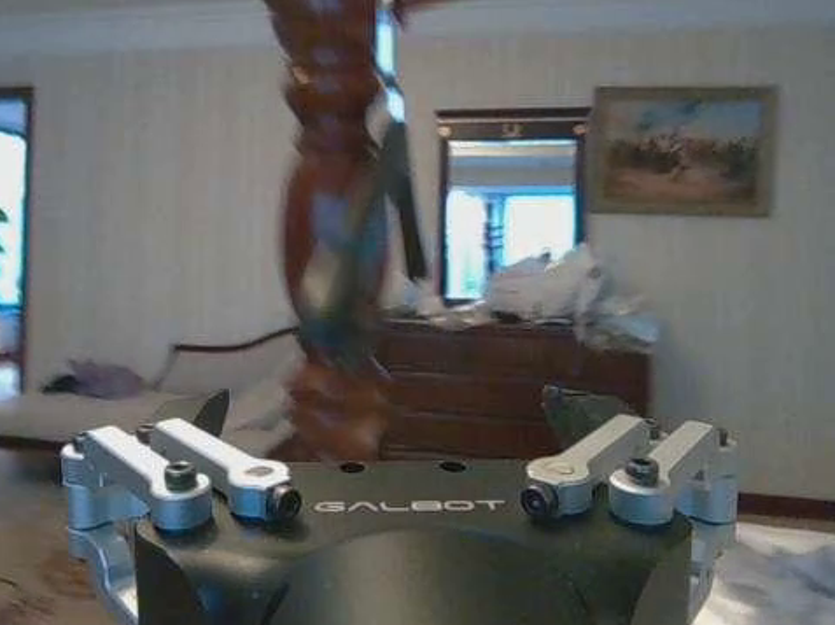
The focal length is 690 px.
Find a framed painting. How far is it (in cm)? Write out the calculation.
Location: (681, 153)
Opposite edges: (588, 148), (772, 152)
Span in the image = sqrt((772 - 588)**2 + (152 - 148)**2) = 184 px
Actual span ~ 83.2 cm
Depth = focal length * actual span / span in the image = 690 * 83.2 / 184 = 312.0 cm
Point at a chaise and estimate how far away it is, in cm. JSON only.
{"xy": [88, 412], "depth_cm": 321.5}
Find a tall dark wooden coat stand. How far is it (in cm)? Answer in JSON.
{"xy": [335, 149], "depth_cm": 48.2}
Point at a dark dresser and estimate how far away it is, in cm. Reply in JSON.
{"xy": [515, 382], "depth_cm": 295.0}
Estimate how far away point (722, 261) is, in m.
3.27
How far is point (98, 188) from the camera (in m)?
3.92
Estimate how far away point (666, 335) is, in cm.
330.6
